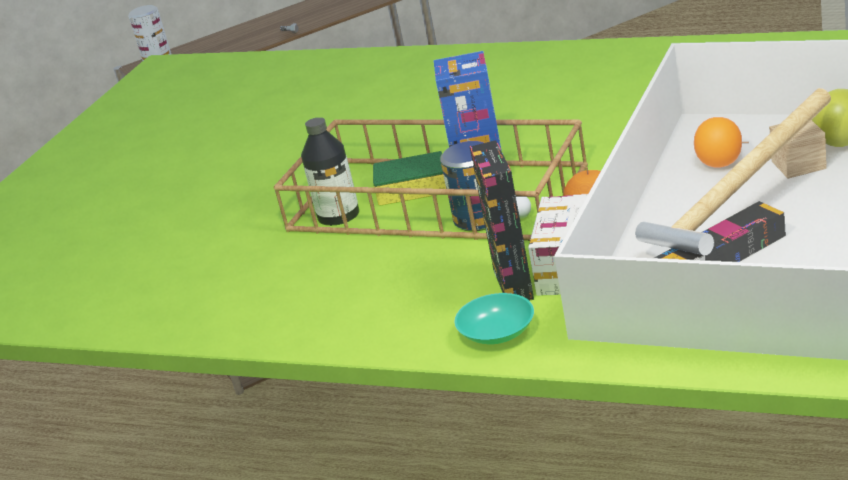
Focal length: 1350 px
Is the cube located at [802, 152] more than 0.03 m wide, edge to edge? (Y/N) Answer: Y
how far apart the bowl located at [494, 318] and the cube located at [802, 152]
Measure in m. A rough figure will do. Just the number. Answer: 0.5
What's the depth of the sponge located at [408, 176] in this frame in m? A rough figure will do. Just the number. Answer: 2.0
